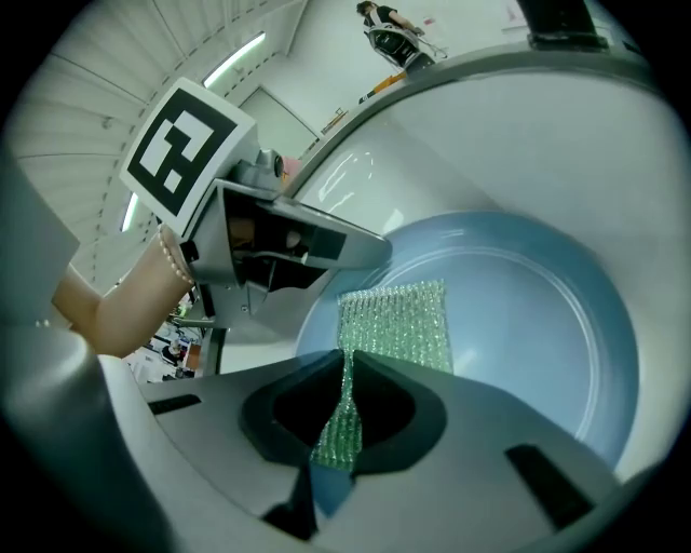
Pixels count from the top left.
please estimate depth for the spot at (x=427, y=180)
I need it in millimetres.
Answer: 127
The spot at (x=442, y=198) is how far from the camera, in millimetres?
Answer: 122
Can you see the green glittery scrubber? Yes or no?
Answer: Yes
